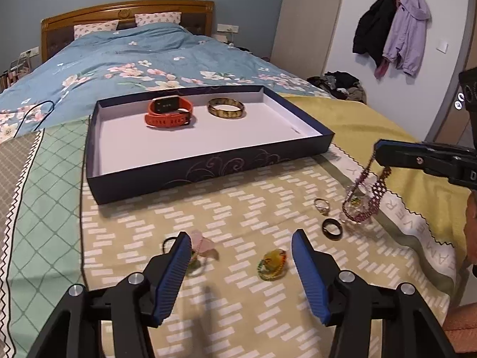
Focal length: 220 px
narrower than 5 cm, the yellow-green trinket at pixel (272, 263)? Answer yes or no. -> yes
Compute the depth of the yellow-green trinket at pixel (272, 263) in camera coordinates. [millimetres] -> It's about 149 mm away.
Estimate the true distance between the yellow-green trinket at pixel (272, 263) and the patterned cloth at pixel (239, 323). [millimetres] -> Close to 50 mm.
